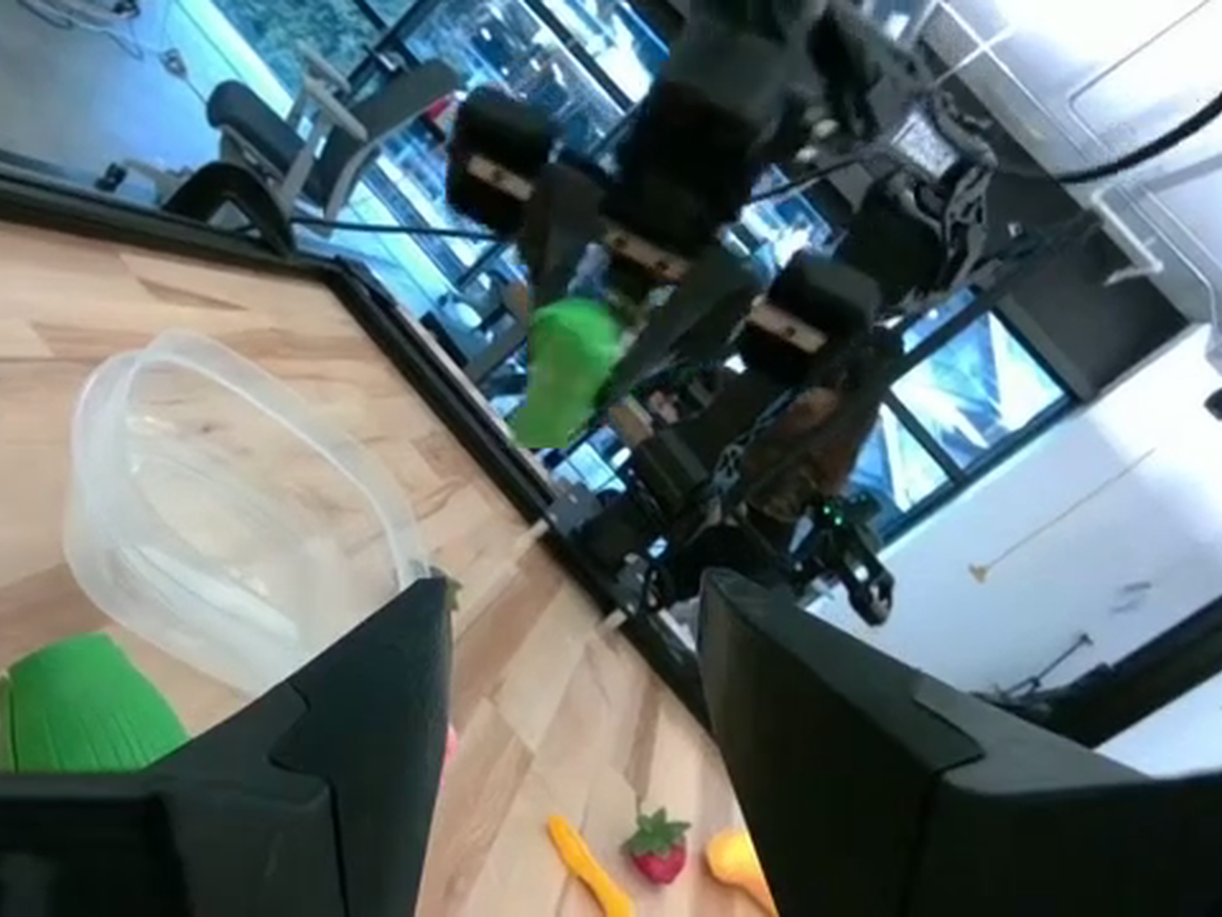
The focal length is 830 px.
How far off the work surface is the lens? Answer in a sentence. It's 22.4 cm up.
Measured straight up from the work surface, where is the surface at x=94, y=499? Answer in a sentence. It's 3.7 cm up.
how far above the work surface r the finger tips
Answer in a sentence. I'd estimate 18.9 cm.
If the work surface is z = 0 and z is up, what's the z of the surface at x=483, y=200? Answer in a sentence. It's 19.2 cm up.
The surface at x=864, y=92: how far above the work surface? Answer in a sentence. It's 35.0 cm up.
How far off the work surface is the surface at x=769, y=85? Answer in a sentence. Its height is 30.0 cm.
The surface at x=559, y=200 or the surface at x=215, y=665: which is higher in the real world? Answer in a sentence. The surface at x=559, y=200 is higher.
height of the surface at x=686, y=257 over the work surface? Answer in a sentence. Its height is 24.1 cm.
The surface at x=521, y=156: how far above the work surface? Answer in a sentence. It's 21.8 cm up.
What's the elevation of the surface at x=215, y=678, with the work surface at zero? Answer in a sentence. Its height is 0.0 cm.
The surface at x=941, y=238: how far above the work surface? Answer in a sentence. Its height is 39.1 cm.
